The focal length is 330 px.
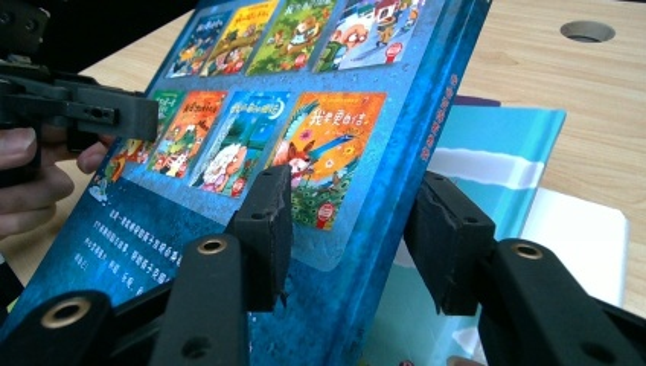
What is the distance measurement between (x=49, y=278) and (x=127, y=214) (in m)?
0.074

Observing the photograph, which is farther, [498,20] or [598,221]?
[498,20]

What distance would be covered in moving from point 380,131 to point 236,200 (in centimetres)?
6.3

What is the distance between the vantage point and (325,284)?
3.39 inches

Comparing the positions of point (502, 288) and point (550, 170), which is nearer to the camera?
point (502, 288)

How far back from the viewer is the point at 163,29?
1.713ft

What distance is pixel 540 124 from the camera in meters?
0.174

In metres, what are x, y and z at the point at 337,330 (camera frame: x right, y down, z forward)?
(0.004, 0.036, 0.080)

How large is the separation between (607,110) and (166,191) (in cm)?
34.7

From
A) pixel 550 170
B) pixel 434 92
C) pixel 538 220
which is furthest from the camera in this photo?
pixel 550 170

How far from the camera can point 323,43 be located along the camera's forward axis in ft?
0.466

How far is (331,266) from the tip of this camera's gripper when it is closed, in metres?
0.030

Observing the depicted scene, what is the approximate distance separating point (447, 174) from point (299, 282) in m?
0.113

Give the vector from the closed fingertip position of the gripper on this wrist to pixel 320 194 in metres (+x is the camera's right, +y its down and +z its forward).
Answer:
(-0.009, -0.003, -0.013)

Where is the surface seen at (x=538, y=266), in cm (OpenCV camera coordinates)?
(4.1, 1.6, 6.3)

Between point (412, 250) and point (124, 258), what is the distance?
0.479 ft

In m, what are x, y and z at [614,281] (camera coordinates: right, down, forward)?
(0.138, 0.047, 0.155)

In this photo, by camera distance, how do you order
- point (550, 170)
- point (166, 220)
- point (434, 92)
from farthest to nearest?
point (550, 170)
point (166, 220)
point (434, 92)

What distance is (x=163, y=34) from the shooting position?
510 millimetres

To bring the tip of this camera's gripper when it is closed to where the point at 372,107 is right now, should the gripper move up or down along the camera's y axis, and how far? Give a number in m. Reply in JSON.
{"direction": "up", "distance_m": 0.030}

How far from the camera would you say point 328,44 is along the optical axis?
13.9cm

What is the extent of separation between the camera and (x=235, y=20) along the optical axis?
20.6 centimetres

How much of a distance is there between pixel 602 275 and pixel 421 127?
0.460 ft

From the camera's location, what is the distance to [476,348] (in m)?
0.113

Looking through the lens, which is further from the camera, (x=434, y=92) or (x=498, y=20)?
(x=498, y=20)

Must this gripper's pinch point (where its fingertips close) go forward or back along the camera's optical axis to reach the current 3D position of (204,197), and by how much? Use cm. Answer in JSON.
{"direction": "forward", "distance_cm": 3.4}

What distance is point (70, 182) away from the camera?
0.796 feet
